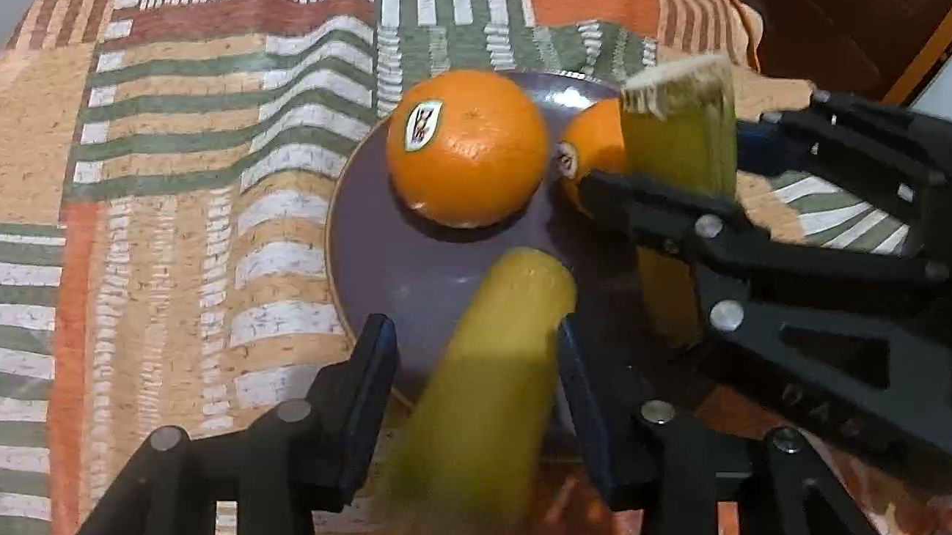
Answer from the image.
From this vantage point, how far off is the dark purple plate? [cm] Use a full sentence. Answer: The z-distance from the camera to the dark purple plate is 17.9 centimeters.
If I drew a straight line from the dark purple plate located at x=400, y=265 to the small orange located at x=465, y=140, how long would it be? [cm] Use a full sentence. Answer: Between the dark purple plate located at x=400, y=265 and the small orange located at x=465, y=140, the distance is 5.7 centimeters.
How broad is the small orange located at x=465, y=140? [cm] Use a full sentence. Answer: The estimated width of the small orange located at x=465, y=140 is 6.4 centimeters.
What's the depth of the small orange located at x=465, y=140 in this frame? [cm] Use a full sentence. Answer: The camera is separated from the small orange located at x=465, y=140 by 16.3 centimeters.
